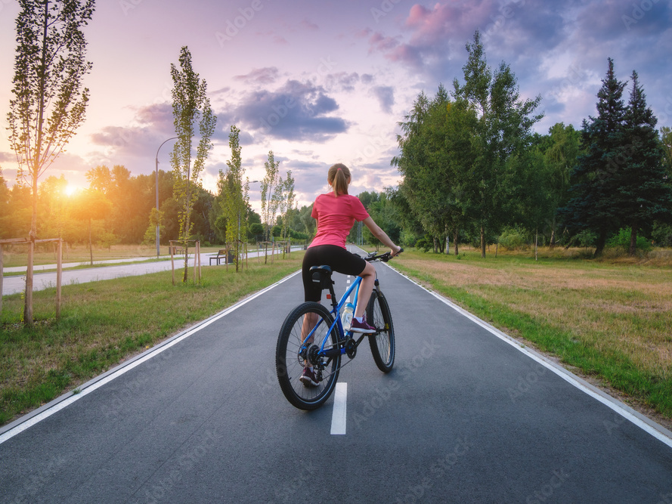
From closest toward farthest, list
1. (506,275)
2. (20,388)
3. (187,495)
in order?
1. (187,495)
2. (20,388)
3. (506,275)

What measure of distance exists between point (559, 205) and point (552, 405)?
4320cm

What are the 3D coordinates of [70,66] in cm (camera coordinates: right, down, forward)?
(-467, -328, 700)

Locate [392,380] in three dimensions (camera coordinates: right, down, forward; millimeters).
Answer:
(635, 1438, 4437)

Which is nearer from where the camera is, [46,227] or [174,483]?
[174,483]

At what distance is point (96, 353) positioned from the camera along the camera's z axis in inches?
211

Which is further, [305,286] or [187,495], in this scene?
[305,286]

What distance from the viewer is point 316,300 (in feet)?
13.0

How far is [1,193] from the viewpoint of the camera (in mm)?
56493

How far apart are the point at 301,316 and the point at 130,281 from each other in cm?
1255

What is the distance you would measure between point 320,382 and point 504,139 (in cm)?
3500

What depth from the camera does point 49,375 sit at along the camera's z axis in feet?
14.7

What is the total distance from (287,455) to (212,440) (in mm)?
632

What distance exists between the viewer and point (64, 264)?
80.3 ft

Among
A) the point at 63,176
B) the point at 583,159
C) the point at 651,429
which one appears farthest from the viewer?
the point at 583,159

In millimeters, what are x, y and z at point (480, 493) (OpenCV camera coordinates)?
(858, 1436, 2354)

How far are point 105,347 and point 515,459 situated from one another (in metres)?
5.43

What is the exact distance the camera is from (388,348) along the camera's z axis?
15.6ft

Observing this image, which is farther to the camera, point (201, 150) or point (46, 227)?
point (46, 227)

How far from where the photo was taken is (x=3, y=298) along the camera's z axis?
1029cm

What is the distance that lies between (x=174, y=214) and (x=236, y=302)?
65.4 meters

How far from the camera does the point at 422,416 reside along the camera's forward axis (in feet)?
11.3

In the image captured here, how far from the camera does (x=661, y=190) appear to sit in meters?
29.5
